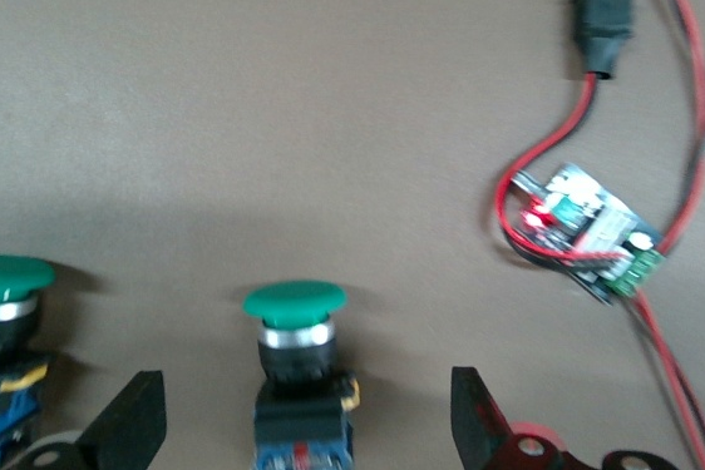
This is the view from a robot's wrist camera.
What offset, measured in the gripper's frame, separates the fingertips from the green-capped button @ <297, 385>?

left 0.6cm, down 0.9cm and forward 1.5cm

